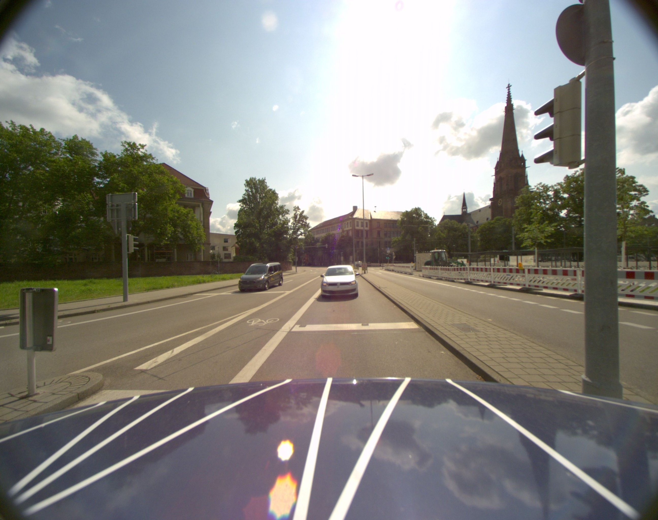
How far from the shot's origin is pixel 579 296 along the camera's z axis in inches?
407

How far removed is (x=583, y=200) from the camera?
48553mm

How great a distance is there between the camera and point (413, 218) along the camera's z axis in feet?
261

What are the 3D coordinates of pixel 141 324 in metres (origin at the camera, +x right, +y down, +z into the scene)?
(-5.94, 1.95, 7.26)

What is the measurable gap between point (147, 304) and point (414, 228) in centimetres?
7943

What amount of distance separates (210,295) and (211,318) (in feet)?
23.8

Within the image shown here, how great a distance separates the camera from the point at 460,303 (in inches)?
349

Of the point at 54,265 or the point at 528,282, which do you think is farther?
the point at 54,265

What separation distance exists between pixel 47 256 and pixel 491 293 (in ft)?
154

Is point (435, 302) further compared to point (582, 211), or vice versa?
point (582, 211)

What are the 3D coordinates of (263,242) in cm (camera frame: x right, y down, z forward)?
(-1468, -435, 5052)

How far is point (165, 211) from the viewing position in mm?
31691

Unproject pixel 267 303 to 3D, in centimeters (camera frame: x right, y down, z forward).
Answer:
(-288, 184, 1051)

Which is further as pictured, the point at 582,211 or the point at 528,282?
the point at 582,211

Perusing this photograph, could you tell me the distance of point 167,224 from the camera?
3233 centimetres

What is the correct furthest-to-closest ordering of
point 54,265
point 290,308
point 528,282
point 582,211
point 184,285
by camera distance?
1. point 582,211
2. point 54,265
3. point 184,285
4. point 528,282
5. point 290,308

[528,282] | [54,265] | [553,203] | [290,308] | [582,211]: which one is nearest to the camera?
[290,308]

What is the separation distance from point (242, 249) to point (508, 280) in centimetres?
7078

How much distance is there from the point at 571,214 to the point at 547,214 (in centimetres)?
450

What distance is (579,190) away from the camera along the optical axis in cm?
4659

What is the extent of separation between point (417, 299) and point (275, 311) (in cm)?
547

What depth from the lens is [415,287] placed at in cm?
1392

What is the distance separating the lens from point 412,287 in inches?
549
